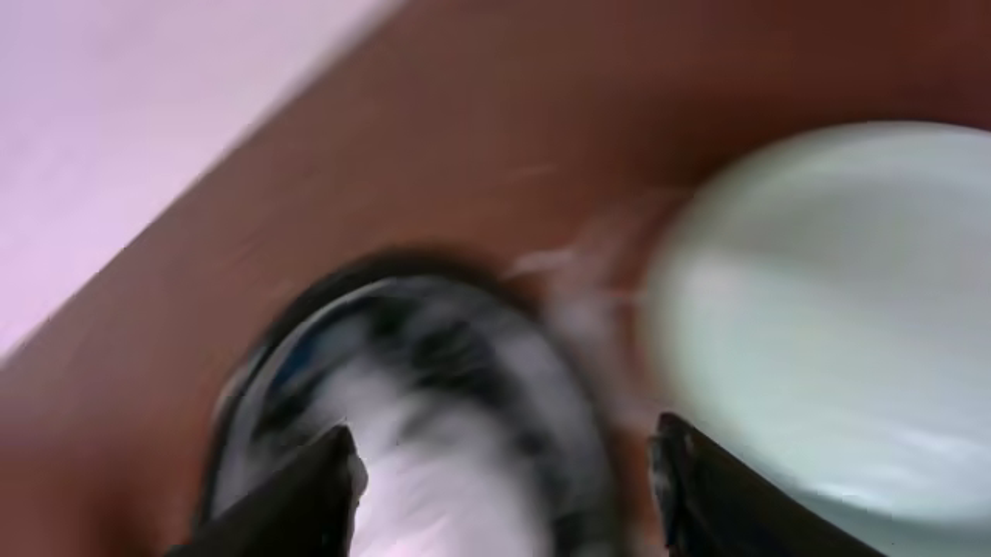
Input: How far forward of the tool tip is the mint plate located at [838, 294], along the tool axis?
Output: Roughly 15.2 centimetres ahead of the tips.
Input: How much reach is still needed along the approach axis to get level with the tray located at [310, 372]?
Output: 26.6 centimetres.
Input: How far do I need to slide sideways to line up with the mint plate located at [838, 294]?
Output: Something like 17.2 centimetres right.
